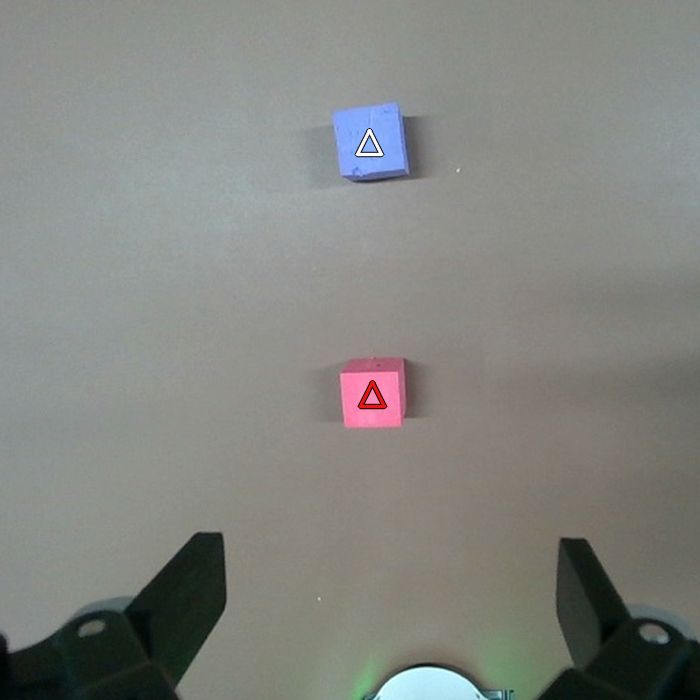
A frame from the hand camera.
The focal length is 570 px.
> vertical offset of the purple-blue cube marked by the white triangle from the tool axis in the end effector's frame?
Up by 22.8 centimeters.
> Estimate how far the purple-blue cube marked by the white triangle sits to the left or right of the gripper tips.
Left by 4.4 centimeters.
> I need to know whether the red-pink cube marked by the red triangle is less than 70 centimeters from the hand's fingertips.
Yes.
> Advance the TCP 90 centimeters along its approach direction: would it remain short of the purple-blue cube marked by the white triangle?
No.
